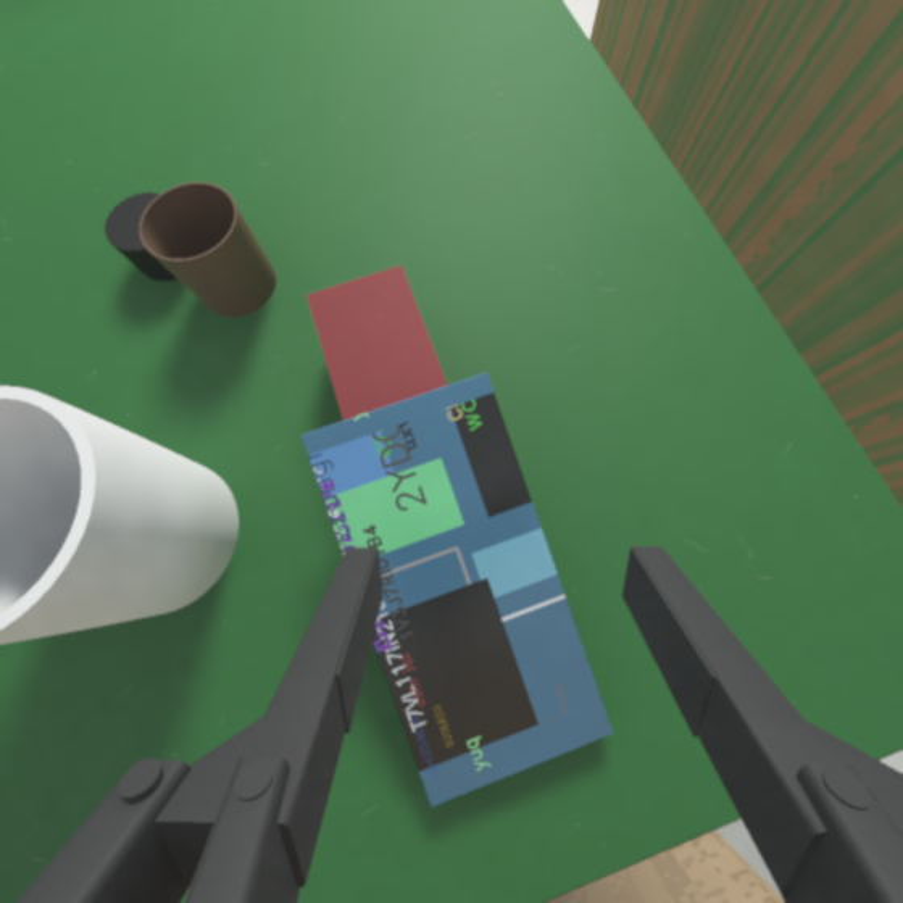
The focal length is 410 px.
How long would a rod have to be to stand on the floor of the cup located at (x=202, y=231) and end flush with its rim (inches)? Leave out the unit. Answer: 1.8
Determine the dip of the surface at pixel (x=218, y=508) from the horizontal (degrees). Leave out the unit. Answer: 88
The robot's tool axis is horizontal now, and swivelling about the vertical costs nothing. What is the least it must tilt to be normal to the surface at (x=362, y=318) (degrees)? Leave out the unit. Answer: 90
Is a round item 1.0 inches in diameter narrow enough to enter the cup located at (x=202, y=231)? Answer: yes
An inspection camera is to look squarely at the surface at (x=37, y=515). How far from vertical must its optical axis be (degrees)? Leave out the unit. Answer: 88
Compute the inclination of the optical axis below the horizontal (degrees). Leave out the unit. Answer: 74
